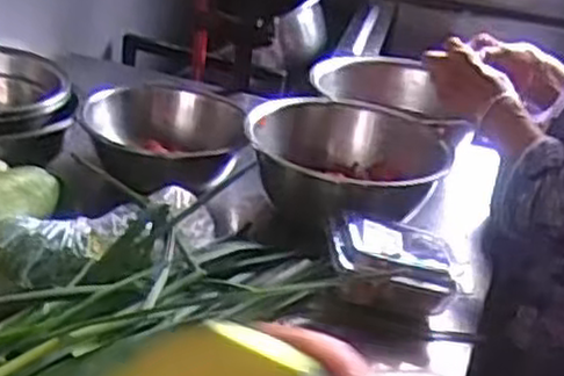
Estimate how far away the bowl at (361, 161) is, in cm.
99.2
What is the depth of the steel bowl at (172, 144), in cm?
103.5
